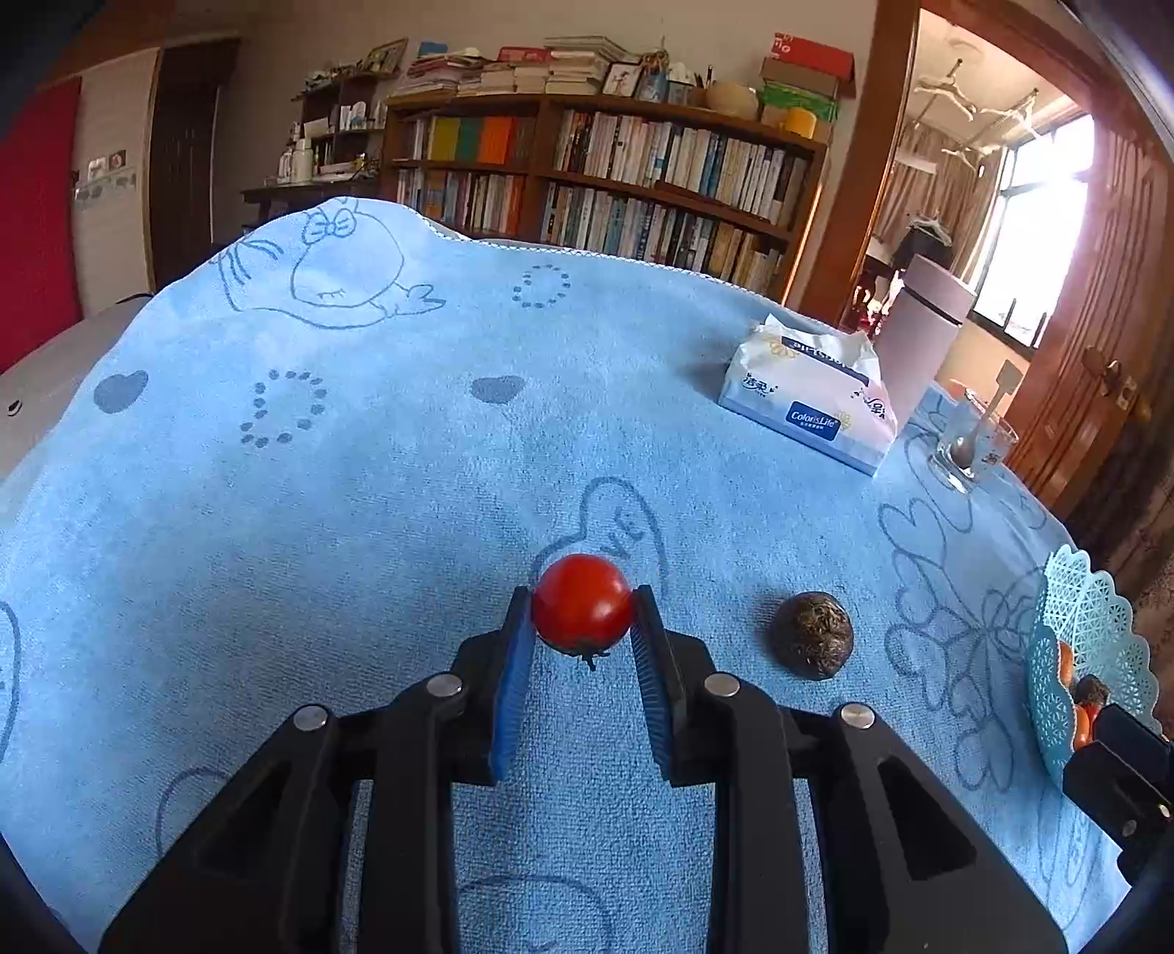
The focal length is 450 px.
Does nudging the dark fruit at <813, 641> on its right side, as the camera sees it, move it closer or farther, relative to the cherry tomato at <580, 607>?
closer
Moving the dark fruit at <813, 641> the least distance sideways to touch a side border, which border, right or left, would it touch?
right
